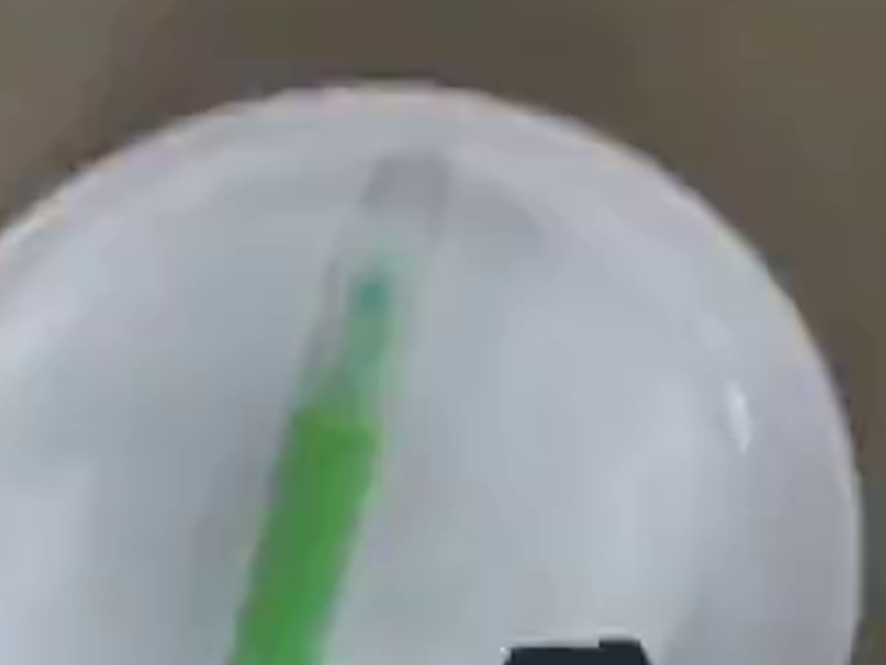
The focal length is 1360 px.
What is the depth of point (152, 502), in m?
0.241
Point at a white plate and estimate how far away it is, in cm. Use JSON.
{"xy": [677, 404], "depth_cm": 24.5}
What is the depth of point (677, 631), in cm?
25.5
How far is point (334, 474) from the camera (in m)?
0.244
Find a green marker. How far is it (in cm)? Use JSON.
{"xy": [295, 614], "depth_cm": 24.8}
